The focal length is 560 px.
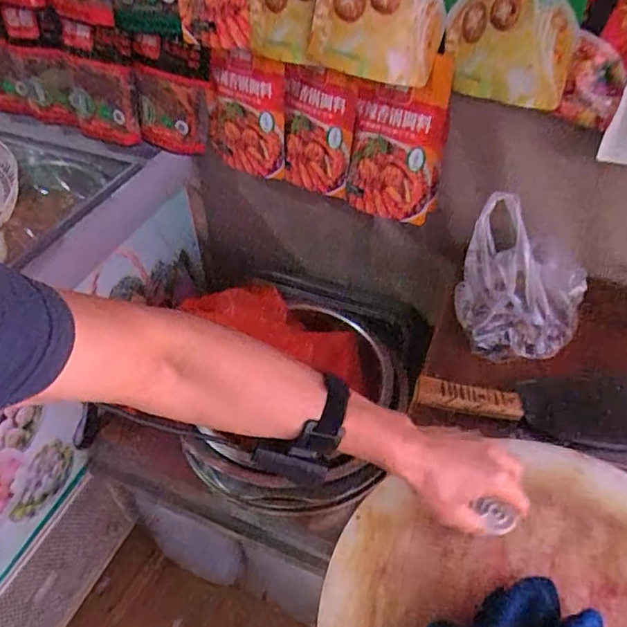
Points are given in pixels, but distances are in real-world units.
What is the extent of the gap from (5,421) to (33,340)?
0.67 m

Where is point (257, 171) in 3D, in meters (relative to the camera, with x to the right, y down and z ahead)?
(-0.109, -0.275, 1.077)

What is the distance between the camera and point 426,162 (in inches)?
34.77

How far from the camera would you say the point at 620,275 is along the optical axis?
91.5 cm

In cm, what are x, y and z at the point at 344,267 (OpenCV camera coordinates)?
(6.1, -9.2, 111.0)

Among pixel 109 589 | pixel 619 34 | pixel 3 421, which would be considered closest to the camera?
pixel 619 34

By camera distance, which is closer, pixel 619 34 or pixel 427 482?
pixel 427 482

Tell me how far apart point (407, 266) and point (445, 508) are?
573mm

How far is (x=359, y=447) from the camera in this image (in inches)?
19.19

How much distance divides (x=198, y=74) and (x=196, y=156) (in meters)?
0.17

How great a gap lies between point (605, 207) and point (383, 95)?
0.38 meters

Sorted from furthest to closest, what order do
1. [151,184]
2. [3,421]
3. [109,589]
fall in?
[109,589] → [151,184] → [3,421]

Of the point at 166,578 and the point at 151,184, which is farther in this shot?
the point at 166,578

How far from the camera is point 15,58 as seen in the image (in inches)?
43.34

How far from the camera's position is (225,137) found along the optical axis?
41.51 inches

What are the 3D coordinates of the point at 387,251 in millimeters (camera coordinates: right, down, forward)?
(135, -114, 1023)

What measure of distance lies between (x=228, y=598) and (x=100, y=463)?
0.45 meters

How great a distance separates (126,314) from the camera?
0.38 meters

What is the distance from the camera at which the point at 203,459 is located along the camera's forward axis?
870 millimetres

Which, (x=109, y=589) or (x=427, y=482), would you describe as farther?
(x=109, y=589)

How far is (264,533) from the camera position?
95.4 centimetres

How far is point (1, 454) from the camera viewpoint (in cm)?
88.1

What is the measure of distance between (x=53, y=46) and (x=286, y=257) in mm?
583
